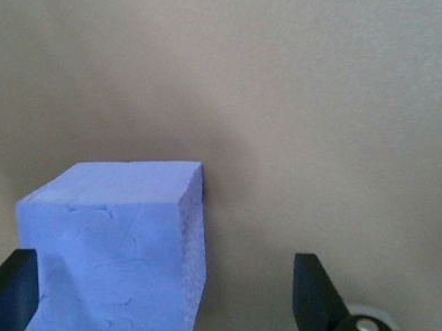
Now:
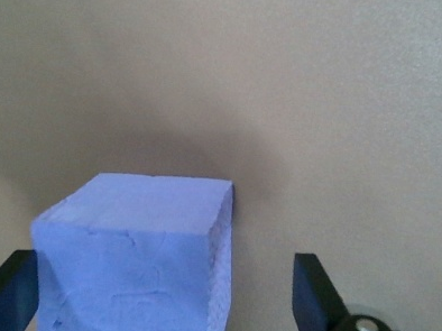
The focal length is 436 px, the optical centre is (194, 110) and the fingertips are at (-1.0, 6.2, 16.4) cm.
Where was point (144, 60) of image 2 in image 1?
[116, 55]
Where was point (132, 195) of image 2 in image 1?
[109, 178]
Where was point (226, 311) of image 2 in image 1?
[201, 282]
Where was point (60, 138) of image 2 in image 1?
[41, 133]
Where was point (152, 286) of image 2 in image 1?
[130, 254]
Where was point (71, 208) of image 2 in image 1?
[52, 191]
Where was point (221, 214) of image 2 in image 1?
[191, 189]
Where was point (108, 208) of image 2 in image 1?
[86, 188]
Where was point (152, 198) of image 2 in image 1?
[127, 178]
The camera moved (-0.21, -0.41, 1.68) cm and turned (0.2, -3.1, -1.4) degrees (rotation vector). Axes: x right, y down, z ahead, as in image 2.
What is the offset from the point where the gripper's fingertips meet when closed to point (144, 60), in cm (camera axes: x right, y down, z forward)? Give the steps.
In image 1: (116, 55)
Lens distortion: small
With the camera's turn undone = (116, 55) rotated by (-0.2, 3.1, 1.4) degrees = (141, 55)
Parallax in y = 55 - 60 = -5 px, too small to triangulate
Depth by eye: about 18.2 cm
Right of the camera = (x - centre x) * depth / focal length = (144 - 194) * 18.2 / 436 = -2.1 cm
Down from the camera = (y - centre y) * depth / focal length = (60 - 110) * 18.2 / 436 = -2.1 cm
Offset = (right, down, depth) - fingertips = (-2.1, -2.1, 18.2) - (-1.0, 6.2, 16.4) = (-1.1, -8.3, 1.8) cm
Would the fingertips close on that exact spot? no
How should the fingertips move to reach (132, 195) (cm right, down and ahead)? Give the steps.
In image 1: (109, 178)
Lens distortion: small
With the camera's turn undone = (109, 178) rotated by (-0.2, 3.1, 1.4) degrees = (132, 177)
Parallax in y = 177 - 195 = -18 px
Pixels from centre = 177 - 110 = 67 px
Depth = (focal length * move down - pixels from centre * move ahead) / parallax = (436 * (-0.41) - 67 * 1.68) / (-18) = (-178.76 - 112.56) / (-18) = -291.32 / (-18) = 16.2 cm
Right of the camera = (x - centre x) * depth / focal length = (132 - 194) * 16.2 / 436 = -2.3 cm
Down from the camera = (y - centre y) * depth / focal length = (195 - 110) * 16.2 / 436 = 3.2 cm
Offset = (right, down, depth) - fingertips = (-2.3, 3.2, 16.2) - (-1.0, 6.2, 16.4) = (-1.3, -3.0, -0.2) cm
Would the fingertips close on that exact spot? no
